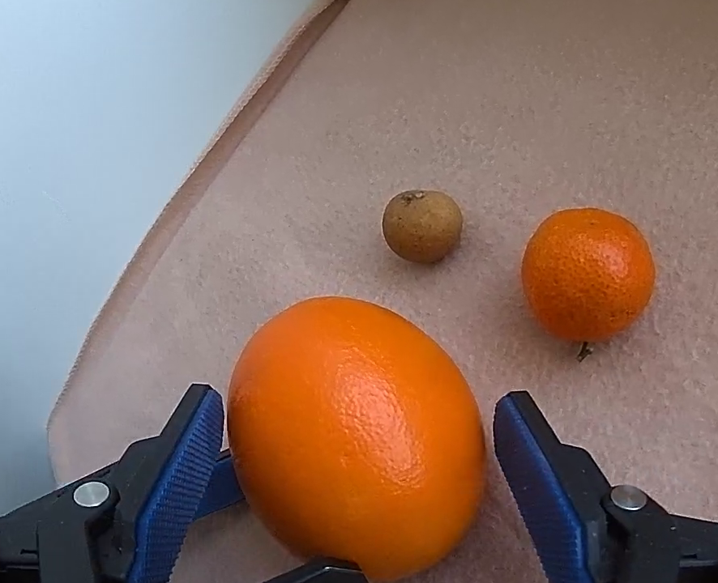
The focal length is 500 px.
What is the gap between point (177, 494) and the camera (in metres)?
0.084

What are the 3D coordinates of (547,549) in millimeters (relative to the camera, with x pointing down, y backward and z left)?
(46, -76, -34)

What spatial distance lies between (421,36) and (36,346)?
277 millimetres

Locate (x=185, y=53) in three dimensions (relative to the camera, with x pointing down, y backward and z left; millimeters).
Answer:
(-130, -240, 96)

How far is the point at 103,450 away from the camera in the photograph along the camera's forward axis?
22.8cm

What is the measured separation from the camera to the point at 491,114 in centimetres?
18.0

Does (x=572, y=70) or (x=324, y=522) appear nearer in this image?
(x=324, y=522)

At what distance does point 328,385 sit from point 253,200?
156 mm

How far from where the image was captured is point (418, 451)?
0.100 m

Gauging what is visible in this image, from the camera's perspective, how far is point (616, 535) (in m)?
0.067

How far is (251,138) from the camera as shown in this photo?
0.264m

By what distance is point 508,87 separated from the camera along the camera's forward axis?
0.180 m

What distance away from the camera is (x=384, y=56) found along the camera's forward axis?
230 millimetres

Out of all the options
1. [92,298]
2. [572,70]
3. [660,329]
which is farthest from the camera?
[92,298]

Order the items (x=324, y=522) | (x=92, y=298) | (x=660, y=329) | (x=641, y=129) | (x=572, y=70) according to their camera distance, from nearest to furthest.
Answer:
(x=324, y=522) < (x=660, y=329) < (x=641, y=129) < (x=572, y=70) < (x=92, y=298)

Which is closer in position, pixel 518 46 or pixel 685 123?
pixel 685 123

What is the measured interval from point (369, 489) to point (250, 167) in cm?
19.7

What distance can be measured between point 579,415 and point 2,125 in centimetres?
27.2

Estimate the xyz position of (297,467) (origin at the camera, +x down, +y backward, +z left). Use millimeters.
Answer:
(37, -100, 13)

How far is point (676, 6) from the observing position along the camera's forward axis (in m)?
0.146

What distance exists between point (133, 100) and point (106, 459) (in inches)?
7.46

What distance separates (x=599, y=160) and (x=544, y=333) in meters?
0.061

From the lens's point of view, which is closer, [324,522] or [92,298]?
[324,522]
